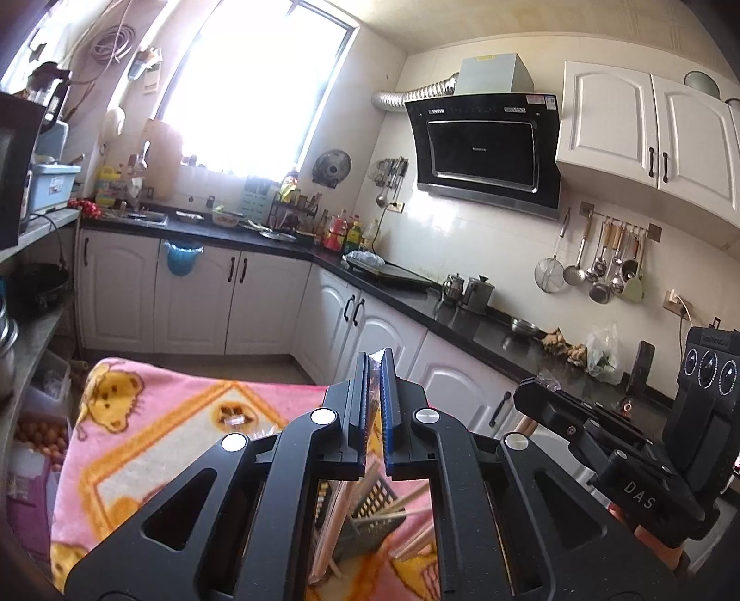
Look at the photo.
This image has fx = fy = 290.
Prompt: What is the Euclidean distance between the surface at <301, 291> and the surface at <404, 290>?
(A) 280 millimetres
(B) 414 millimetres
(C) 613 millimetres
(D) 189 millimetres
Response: C

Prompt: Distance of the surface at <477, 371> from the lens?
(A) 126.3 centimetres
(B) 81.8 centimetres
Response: B

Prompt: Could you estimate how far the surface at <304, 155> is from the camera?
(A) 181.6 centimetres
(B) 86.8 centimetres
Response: A

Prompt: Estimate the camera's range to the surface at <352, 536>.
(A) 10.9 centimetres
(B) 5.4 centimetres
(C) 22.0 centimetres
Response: C

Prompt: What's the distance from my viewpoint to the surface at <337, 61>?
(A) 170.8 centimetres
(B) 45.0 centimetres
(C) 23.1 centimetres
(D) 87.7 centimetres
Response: A

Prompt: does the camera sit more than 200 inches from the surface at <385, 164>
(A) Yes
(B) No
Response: B

